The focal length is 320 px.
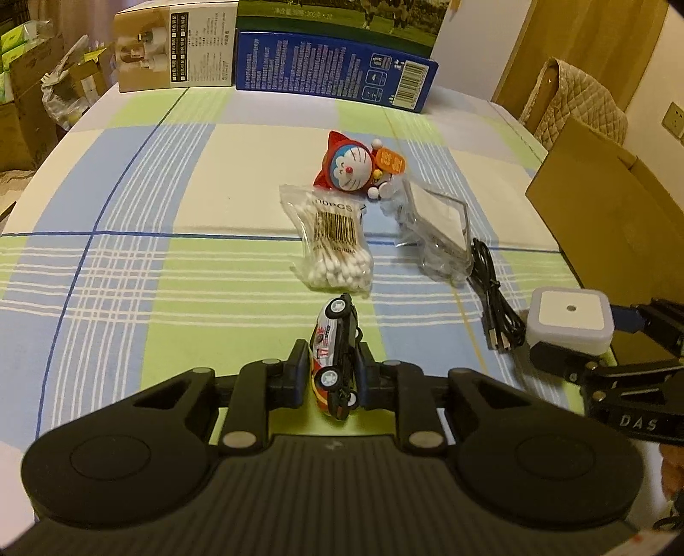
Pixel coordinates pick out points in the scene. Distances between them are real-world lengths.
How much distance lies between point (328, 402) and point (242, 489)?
88 millimetres

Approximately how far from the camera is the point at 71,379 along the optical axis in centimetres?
13.6

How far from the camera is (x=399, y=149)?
352 mm

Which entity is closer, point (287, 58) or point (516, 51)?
point (287, 58)

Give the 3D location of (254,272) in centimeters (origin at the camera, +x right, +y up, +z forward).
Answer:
(-5.4, 0.0, 21.4)

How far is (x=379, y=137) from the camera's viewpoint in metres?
0.362

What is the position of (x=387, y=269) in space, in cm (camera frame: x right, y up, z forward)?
(4.0, 0.1, 23.9)

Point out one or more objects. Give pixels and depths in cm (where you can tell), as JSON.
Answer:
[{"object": "small toy car", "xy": [336, 355], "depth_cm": 14.2}, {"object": "black cable", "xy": [494, 300]}, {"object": "night light", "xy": [571, 319], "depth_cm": 16.4}, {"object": "clear plastic box", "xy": [440, 225]}]

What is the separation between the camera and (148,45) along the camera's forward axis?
30.0 cm

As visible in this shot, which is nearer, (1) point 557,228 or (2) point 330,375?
(2) point 330,375

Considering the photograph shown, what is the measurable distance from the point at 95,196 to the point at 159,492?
0.283 metres

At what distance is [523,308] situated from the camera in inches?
9.48

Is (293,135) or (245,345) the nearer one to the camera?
(245,345)

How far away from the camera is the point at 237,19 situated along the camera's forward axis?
0.991 ft

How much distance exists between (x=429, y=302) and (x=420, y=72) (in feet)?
1.151

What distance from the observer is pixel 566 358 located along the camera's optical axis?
149 mm

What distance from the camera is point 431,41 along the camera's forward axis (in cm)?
34.8

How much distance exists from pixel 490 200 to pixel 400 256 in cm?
16.7
